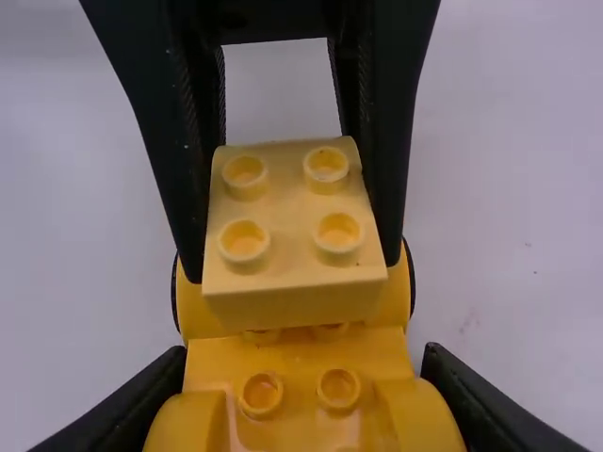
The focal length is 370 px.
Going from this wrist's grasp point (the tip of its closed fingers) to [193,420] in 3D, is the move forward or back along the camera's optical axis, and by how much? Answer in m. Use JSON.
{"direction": "back", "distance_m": 0.027}

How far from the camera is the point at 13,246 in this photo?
134mm

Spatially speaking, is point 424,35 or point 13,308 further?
point 13,308

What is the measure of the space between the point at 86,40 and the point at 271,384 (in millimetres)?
269

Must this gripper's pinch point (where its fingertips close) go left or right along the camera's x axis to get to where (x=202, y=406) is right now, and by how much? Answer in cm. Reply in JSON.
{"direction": "left", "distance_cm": 2.0}

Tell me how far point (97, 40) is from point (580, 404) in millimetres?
311

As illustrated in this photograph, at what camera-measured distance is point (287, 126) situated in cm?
17.8

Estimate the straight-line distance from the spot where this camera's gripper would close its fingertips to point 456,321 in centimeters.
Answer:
4.9

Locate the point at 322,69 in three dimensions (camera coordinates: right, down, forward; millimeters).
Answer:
(12, -94, 214)

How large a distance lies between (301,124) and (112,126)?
0.306ft

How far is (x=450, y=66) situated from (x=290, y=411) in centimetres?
20.8

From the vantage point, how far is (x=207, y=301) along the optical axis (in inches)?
2.75

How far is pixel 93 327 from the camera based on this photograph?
0.370ft

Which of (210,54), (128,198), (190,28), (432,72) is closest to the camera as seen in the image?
(190,28)

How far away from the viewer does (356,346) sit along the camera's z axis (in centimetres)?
8.8

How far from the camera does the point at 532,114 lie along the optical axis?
0.180m

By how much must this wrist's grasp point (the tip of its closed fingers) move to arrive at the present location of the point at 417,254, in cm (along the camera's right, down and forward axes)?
(3.9, -2.6, 3.3)

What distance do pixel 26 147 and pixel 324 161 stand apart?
0.538 feet

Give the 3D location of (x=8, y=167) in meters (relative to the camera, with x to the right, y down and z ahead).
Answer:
(-0.131, -0.028, 0.163)

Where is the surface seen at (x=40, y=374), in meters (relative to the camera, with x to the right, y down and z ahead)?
(-0.075, 0.041, 0.104)

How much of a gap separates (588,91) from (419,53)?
0.607ft

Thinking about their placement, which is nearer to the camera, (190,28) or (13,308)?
(190,28)

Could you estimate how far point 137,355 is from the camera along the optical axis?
10.7cm

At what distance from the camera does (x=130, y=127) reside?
18.0 cm

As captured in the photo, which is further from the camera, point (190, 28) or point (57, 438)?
point (190, 28)

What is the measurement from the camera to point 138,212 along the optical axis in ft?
0.470

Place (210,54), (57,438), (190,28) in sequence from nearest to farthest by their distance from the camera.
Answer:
(57,438) < (190,28) < (210,54)
